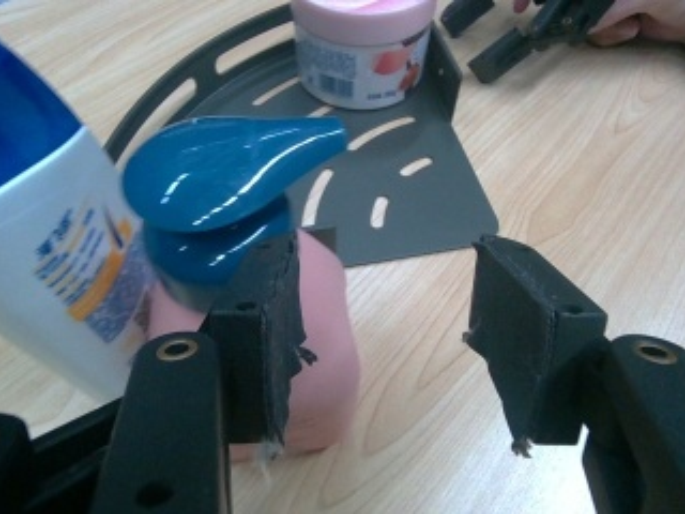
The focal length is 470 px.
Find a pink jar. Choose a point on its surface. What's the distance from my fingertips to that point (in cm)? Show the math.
Where the fingertips would meet: pixel (384, 288), depth ≈ 11.4 cm
Pink jar: pixel (362, 37), depth ≈ 27.8 cm
Forward = object depth - fingertip depth = 27.8 - 11.4 = 16.4 cm
Right of the fingertips ≈ 0.1 cm
Down from the fingertips ≈ -13.9 cm
Total distance = sqrt(forward^2 + right^2 + down^2) = sqrt(16.4^2 + 0.1^2 + (-13.9)^2) = 21.5 cm
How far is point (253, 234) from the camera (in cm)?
9.8
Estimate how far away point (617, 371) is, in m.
0.07
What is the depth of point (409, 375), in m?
0.22
